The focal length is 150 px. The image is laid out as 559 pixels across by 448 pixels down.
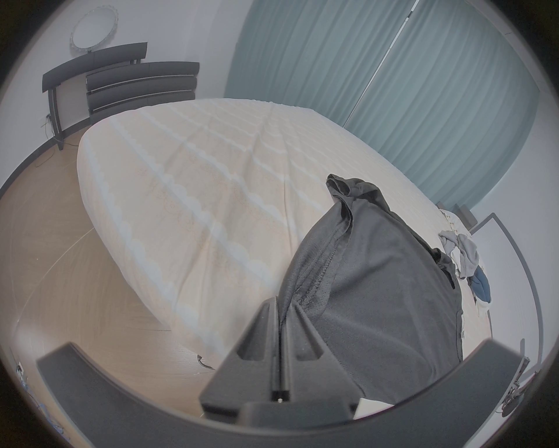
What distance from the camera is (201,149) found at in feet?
0.720

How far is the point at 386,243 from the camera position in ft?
0.742

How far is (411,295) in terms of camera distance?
0.551ft

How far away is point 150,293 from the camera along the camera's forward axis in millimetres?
100

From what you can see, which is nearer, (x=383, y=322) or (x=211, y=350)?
(x=211, y=350)

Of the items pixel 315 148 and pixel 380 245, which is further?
pixel 315 148

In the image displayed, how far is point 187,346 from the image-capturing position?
9.3cm

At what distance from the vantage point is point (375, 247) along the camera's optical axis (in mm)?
208

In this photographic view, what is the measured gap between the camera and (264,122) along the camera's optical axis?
0.396 meters

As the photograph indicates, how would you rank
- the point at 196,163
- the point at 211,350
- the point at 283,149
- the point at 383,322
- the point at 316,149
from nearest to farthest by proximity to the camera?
1. the point at 211,350
2. the point at 383,322
3. the point at 196,163
4. the point at 283,149
5. the point at 316,149

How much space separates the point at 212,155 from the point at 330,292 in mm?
252

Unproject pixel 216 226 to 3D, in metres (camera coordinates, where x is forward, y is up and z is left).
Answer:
(0.150, -0.003, 0.064)

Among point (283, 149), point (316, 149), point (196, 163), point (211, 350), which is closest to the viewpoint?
point (211, 350)

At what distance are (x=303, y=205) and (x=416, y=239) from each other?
30.7 cm

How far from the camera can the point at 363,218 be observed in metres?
0.244

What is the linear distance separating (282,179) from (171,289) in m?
0.212

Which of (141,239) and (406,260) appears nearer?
(141,239)

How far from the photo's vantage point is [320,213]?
22.6cm

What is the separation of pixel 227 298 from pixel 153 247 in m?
0.083

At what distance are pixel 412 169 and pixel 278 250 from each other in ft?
5.719

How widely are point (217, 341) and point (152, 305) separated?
66 mm

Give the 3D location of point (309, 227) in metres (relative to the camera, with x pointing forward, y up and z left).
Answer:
(0.199, -0.004, -0.041)

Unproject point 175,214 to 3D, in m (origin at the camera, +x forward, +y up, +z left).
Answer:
(0.139, 0.009, 0.108)
